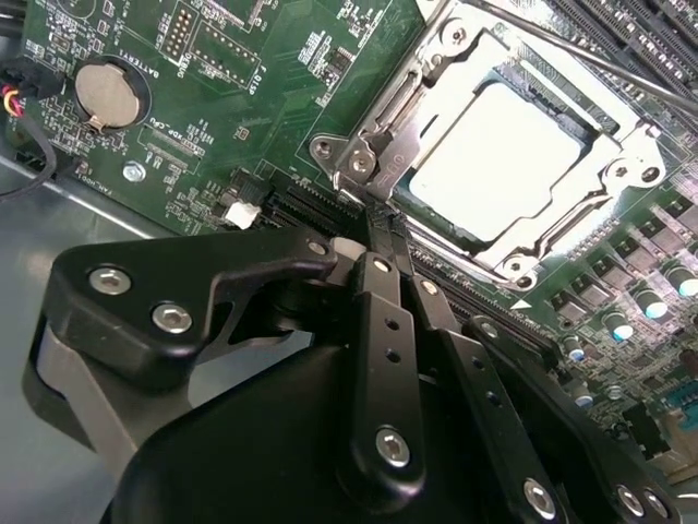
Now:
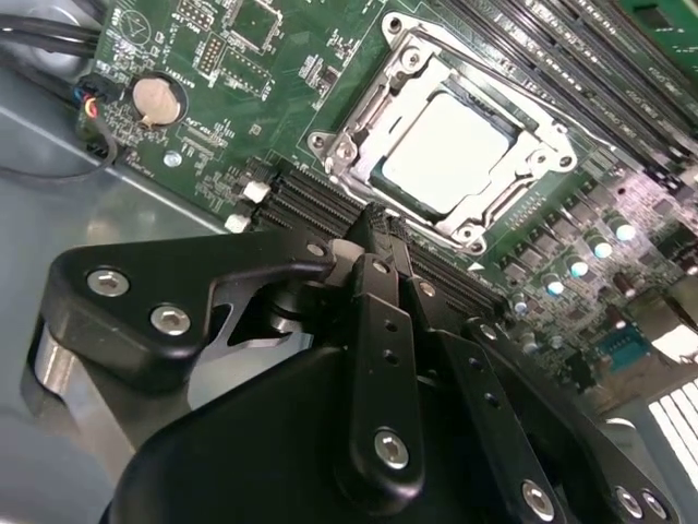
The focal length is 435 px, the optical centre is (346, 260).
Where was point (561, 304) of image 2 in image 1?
[624, 348]
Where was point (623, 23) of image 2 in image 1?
out of view
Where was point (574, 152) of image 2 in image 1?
[663, 162]
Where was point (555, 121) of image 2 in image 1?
[642, 122]
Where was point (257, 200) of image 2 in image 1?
[245, 225]
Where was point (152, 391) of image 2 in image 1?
on the gripper
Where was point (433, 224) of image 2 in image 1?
[472, 255]
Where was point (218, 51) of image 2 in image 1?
[189, 27]
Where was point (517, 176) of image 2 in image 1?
[586, 193]
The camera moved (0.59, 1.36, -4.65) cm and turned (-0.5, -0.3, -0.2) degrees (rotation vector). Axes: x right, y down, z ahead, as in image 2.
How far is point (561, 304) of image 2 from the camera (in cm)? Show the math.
Match in image 1: (624, 348)
Lens distortion: small
Corrected for the turn = (624, 348) rotated by (0.5, 0.3, 0.2) degrees = (626, 345)
Disparity in x = 626 - 561 = 65 px
Pixels from centre = 626 - 346 = 280 px
Depth = (focal length · move right - pixels from centre · move ahead) / disparity = (435 · 0.59 - 280 · (-4.65)) / 65 = (256.65 - (-1302)) / 65 = 1558.65 / 65 = 24.0 cm
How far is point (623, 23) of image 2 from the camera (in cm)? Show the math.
Match in image 1: out of view, so can't triangulate
Depth ≈ 15.5 cm
